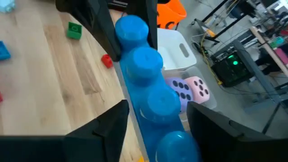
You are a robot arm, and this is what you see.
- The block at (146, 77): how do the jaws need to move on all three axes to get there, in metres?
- Move the gripper 0.009 m left, 0.023 m up and 0.001 m forward.
